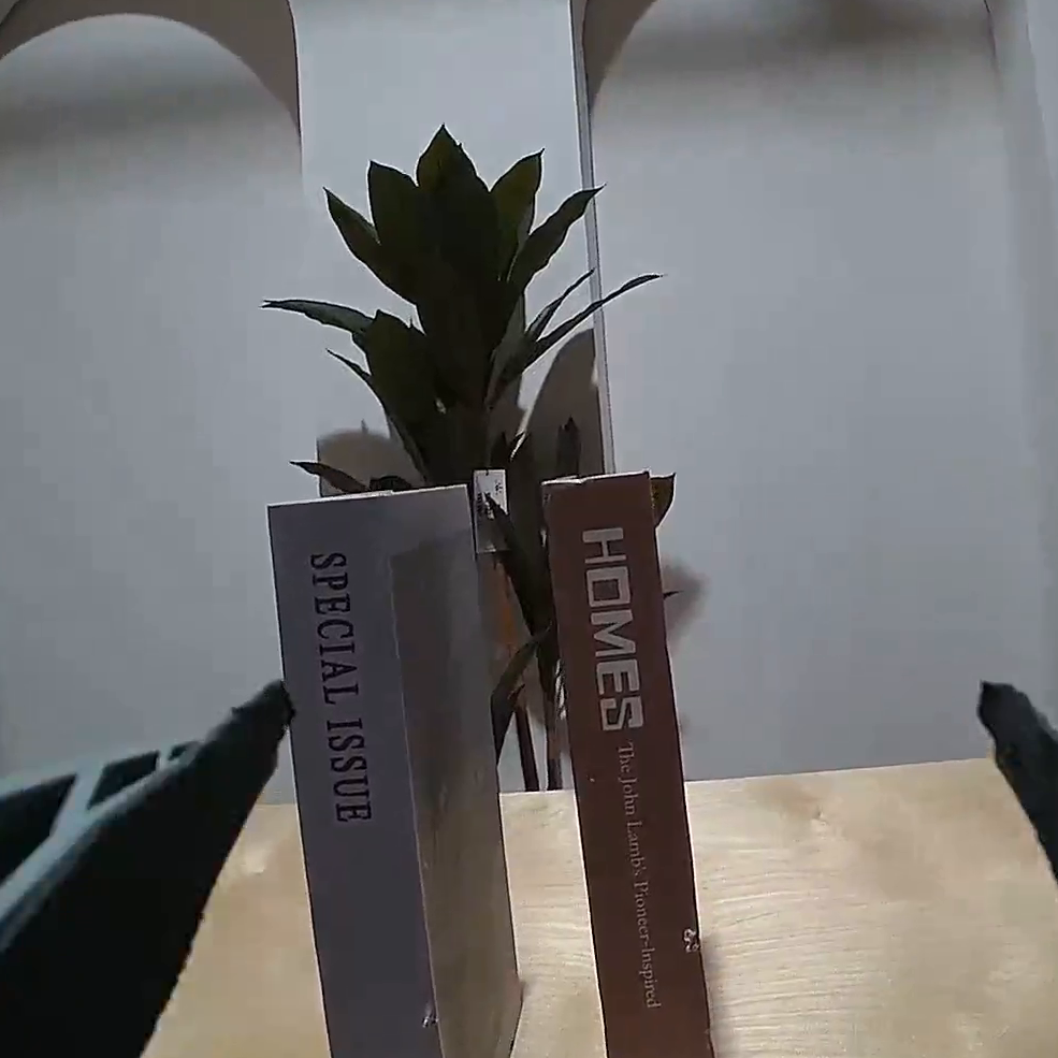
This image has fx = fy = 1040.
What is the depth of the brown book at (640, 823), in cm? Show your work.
Physical span ~ 4.0 cm
Edges: (579, 830), (686, 818)
Span in pixels = sqrt((686 - 579)**2 + (830 - 818)**2) = 108 px
Distance = focal length * physical span / span in pixels = 1040 * 4.0 / 108 = 38.5 cm
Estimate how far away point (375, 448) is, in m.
1.778
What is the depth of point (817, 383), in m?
1.943
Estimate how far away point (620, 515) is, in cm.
38.2
